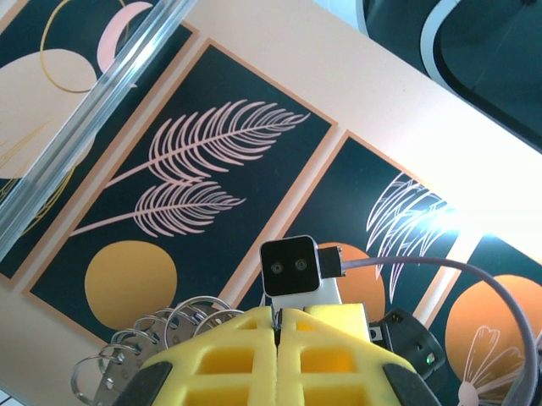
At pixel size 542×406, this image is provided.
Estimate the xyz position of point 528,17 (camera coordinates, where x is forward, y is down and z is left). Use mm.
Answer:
(2130, -1201, -1655)

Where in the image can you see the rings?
[157,337]

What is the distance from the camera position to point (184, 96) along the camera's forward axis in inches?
27.07

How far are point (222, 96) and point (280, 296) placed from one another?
54.5 centimetres

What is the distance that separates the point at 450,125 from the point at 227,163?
0.481m

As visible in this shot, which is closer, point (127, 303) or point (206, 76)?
point (127, 303)

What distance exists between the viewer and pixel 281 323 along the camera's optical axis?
8.0cm

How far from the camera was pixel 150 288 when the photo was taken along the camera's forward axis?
2.151ft

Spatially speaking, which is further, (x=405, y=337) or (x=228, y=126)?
(x=228, y=126)

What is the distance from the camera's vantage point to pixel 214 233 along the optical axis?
670 millimetres

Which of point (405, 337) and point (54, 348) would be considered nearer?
point (405, 337)

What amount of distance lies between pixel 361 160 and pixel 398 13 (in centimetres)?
193.4

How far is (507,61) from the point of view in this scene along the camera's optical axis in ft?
6.948

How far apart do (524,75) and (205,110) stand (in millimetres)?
2349

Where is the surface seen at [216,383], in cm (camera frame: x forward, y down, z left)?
(6.1, 3.3, 1.0)

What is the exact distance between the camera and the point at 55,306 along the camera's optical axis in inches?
25.30

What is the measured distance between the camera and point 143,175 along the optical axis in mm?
672

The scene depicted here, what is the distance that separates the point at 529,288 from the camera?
2.267 feet
